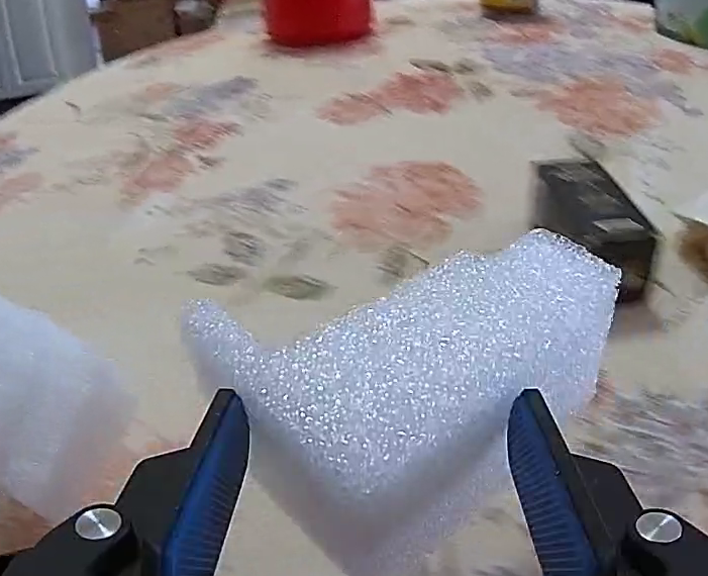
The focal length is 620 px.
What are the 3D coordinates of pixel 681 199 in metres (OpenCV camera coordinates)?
(0.209, -0.055, 0.358)

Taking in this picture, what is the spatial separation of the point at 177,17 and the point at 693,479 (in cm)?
415.8

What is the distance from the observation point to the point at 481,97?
1.712 feet

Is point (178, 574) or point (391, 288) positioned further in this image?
point (391, 288)

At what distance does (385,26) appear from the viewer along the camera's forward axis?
0.750 m

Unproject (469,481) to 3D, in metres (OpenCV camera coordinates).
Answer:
(0.024, 0.041, 0.125)

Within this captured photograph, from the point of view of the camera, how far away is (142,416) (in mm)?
241

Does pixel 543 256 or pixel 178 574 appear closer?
pixel 178 574

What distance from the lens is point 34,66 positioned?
2887mm

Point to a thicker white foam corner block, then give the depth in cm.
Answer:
(424,355), 12.0 cm

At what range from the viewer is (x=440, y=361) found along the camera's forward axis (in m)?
0.119

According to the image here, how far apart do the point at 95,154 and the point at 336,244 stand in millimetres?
259

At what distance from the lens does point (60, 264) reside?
34.0 centimetres

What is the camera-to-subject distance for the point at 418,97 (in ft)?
1.724

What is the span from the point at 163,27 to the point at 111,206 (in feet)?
12.747

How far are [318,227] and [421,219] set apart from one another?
0.195 feet

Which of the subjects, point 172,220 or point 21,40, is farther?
point 21,40

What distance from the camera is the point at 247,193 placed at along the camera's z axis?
0.395m
